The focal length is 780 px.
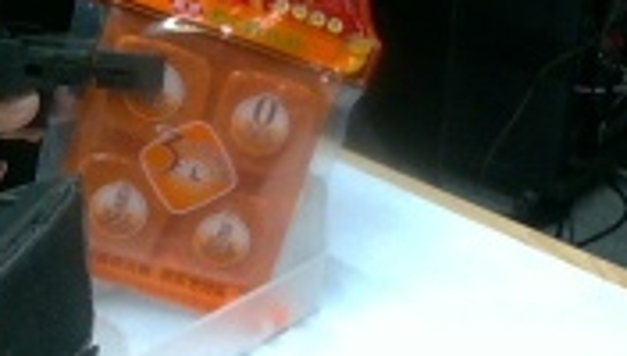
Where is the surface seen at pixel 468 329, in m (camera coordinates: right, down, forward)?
(0.104, 0.102, 0.520)

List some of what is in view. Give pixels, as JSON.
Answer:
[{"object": "bin", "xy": [179, 332]}]

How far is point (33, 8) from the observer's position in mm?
1334

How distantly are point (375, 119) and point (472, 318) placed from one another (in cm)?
135.3

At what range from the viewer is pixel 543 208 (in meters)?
1.841

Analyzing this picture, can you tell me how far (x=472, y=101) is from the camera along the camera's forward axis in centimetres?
175.4

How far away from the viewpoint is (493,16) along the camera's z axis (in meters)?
1.656

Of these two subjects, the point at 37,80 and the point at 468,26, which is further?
the point at 468,26

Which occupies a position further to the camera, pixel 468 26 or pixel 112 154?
pixel 468 26

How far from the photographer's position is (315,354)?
0.497 meters

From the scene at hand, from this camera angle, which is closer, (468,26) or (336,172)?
(336,172)

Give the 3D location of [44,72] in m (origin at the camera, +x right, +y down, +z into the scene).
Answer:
(-0.150, -0.059, 0.432)

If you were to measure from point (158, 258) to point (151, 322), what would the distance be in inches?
2.01

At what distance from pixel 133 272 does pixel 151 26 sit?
6.24 inches

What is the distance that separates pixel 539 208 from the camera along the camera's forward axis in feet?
6.005

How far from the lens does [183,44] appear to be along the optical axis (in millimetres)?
468

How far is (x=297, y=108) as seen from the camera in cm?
48.9

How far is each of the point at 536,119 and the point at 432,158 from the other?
0.828 ft
